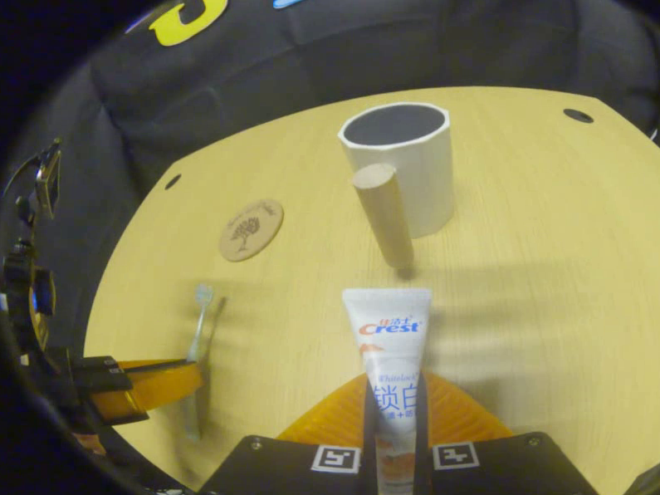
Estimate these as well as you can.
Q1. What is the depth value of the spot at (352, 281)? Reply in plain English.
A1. Maybe 0.207 m.

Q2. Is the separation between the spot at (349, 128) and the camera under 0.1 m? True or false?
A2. false

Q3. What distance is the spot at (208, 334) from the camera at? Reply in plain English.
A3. The depth is 0.233 m.

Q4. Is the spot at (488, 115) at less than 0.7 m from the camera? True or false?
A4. true

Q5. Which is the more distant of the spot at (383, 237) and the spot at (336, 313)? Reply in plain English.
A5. Probably the spot at (336, 313).

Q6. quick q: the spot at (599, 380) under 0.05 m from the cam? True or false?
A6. false

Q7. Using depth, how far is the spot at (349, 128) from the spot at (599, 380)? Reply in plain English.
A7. Roughly 0.259 m.

